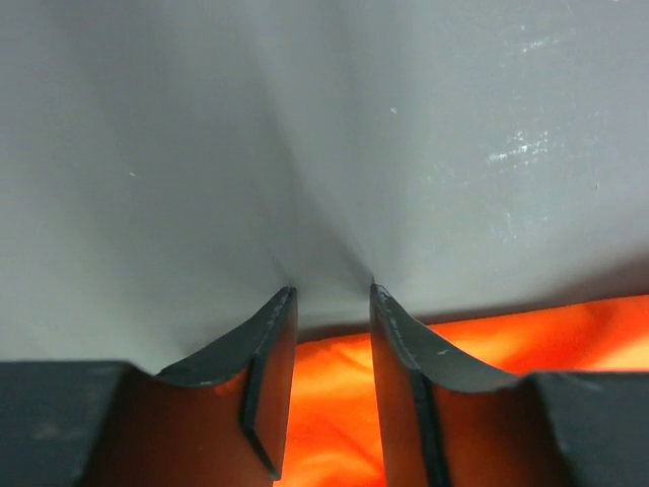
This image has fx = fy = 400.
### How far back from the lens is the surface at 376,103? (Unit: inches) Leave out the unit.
4.5

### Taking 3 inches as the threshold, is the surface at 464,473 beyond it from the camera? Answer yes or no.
No.

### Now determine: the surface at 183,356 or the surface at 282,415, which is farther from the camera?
surface at 183,356

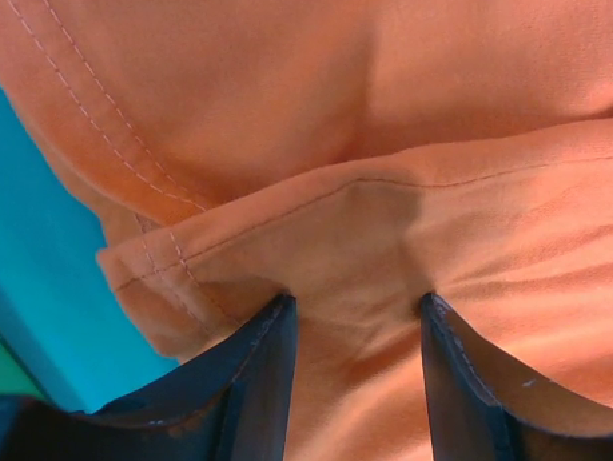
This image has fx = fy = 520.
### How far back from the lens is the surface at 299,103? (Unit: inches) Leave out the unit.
4.6

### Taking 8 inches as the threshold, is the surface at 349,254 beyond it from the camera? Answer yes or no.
No.

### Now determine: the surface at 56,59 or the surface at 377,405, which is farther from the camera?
surface at 377,405

